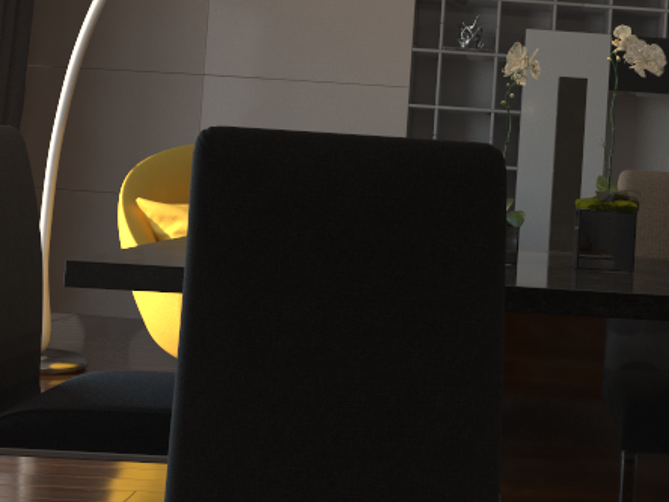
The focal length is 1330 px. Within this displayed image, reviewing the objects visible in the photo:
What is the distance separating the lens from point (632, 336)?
96.6 inches

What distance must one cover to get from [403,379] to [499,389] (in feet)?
0.39

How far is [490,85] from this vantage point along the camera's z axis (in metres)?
7.82

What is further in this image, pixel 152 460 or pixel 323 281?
pixel 152 460

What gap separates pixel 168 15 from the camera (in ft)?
25.2

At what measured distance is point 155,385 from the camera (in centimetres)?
264

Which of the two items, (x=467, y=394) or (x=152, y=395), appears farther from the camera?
(x=152, y=395)

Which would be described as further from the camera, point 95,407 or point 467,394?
point 95,407

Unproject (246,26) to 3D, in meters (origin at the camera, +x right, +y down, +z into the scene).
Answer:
(-0.50, -1.27, 7.60)

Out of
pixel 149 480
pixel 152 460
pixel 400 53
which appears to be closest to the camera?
pixel 152 460

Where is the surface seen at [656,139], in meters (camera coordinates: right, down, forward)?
(1.91, -0.66, 7.75)

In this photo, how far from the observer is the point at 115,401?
2.45m

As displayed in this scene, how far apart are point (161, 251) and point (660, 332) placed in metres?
0.92

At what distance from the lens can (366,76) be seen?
24.7 feet

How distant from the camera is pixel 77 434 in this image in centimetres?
241

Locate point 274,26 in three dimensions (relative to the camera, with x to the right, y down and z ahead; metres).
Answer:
(-0.34, -1.27, 7.58)

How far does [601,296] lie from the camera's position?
78.8 inches

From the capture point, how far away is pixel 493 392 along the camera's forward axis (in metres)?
1.64

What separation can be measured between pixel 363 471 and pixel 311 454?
0.07 m

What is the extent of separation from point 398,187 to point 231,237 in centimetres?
21

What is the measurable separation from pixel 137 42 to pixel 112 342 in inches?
73.9

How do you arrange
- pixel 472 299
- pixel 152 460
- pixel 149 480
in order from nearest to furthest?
pixel 472 299 → pixel 152 460 → pixel 149 480

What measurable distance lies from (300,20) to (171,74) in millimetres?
793
